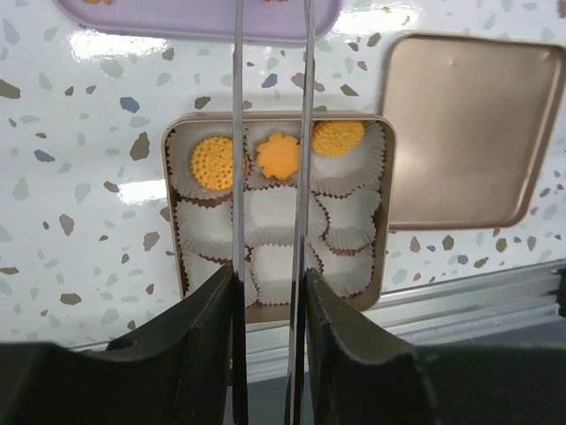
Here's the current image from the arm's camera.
the round orange cookie seen at (213, 154) breadth ... 3.6 cm.
the round orange cookie seen at (213, 154)–the lid seen at (470, 105) distance ... 25.4 cm.
